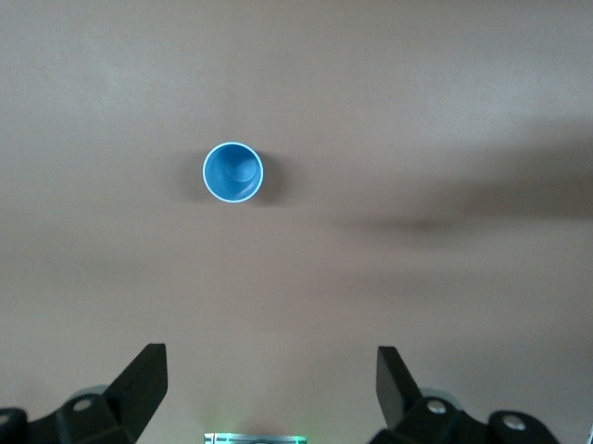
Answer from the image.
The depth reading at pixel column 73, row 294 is 0.61 m.
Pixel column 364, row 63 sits 0.54 m from the camera.
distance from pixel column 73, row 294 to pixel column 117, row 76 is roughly 0.37 m
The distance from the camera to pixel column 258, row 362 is 0.65 m.
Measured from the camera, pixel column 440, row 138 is 0.57 m away.
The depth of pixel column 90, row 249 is 0.59 m.
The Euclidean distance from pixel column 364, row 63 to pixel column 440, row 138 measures 0.17 m.
